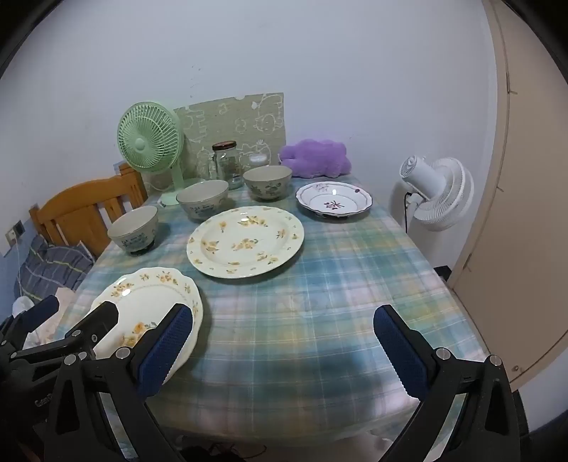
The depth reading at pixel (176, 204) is 57.6 centimetres.
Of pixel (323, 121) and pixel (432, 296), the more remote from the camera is pixel (323, 121).
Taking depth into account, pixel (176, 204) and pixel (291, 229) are 38.9 centimetres apart.
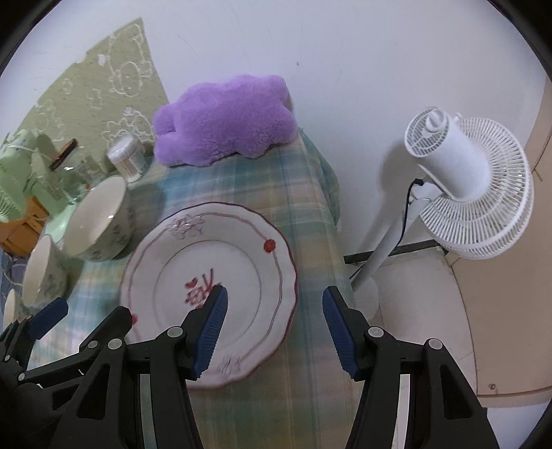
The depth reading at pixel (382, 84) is 27.7 centimetres.
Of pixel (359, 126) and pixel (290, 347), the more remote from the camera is pixel (359, 126).
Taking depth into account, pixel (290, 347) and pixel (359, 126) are 40.3 centimetres apart.
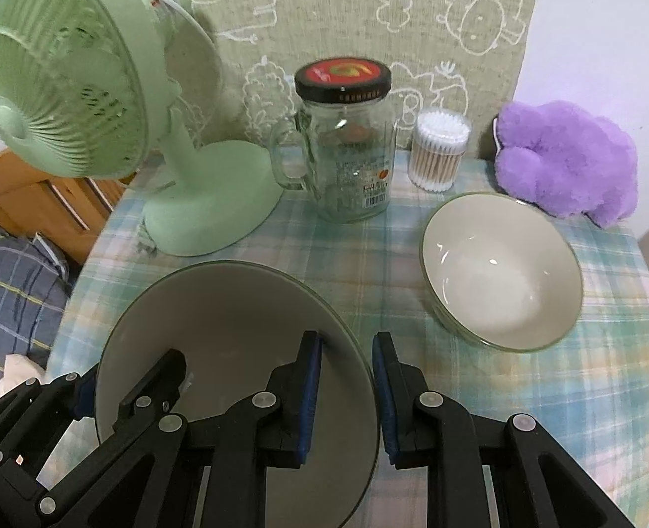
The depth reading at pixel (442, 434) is 6.2 centimetres.
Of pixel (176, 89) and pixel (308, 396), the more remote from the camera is pixel (176, 89).
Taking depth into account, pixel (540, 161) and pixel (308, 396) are 31.6 centimetres apart.
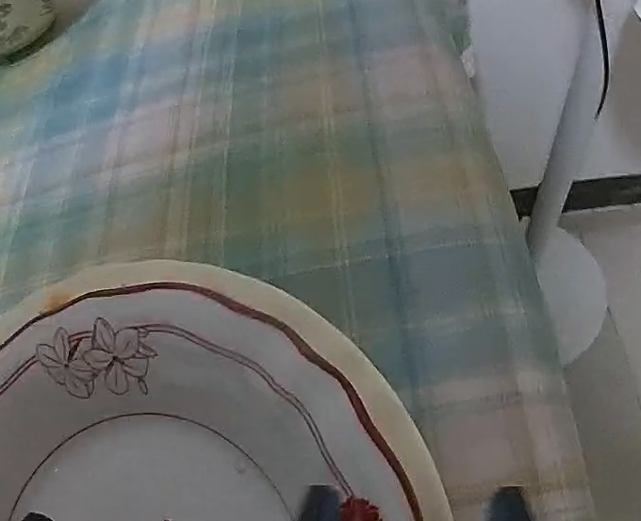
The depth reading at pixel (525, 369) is 18.3 centimetres.
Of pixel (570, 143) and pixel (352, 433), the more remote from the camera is pixel (570, 143).
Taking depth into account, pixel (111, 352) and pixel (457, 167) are 15.4 centimetres apart.
